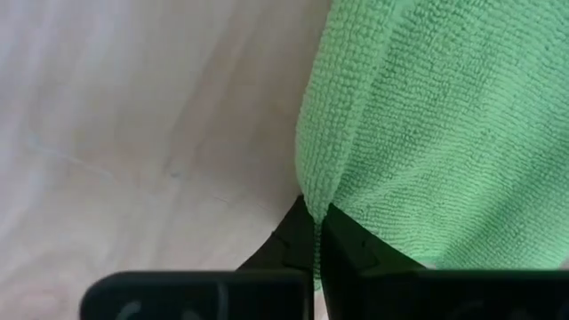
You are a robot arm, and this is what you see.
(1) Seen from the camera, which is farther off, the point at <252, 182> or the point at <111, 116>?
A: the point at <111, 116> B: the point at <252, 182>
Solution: B
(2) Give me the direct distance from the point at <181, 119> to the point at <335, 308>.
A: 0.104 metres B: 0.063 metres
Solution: B
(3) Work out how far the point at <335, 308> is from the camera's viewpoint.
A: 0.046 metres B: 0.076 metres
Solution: B
